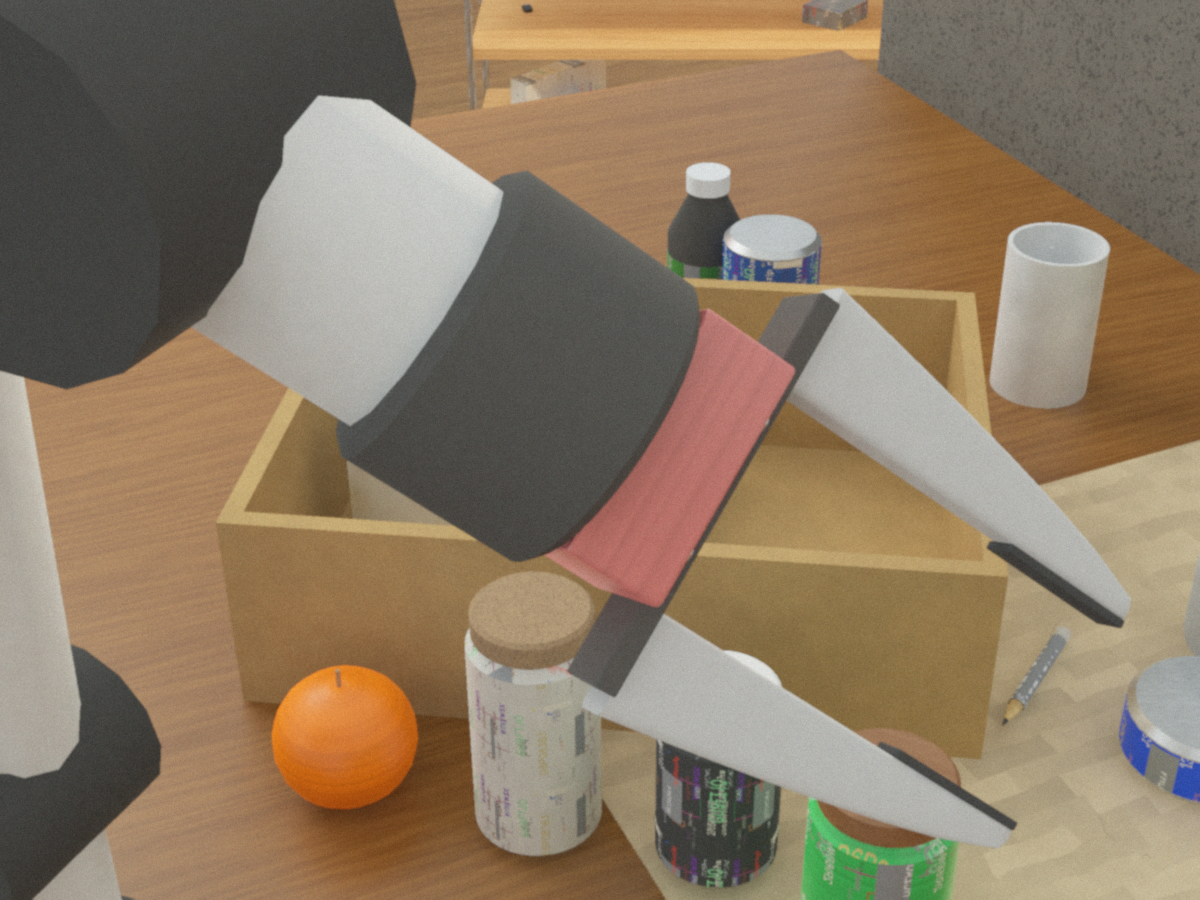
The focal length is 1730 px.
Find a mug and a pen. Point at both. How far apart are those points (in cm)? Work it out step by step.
Mug: pixel (1048, 314), depth ≈ 116.7 cm
Pen: pixel (1037, 673), depth ≈ 95.3 cm
Gap across the image ≈ 22.3 cm
Depth gap = 116.7 - 95.3 = 21.4 cm
Straight-line distance = sqrt(gap across the image^2 + depth gap^2) = sqrt(22.3^2 + 21.4^2) = 30.9 cm
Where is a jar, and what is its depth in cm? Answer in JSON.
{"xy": [532, 714], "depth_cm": 79.6}
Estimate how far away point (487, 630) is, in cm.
78.8
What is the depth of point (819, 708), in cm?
90.3
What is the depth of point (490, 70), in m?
3.957
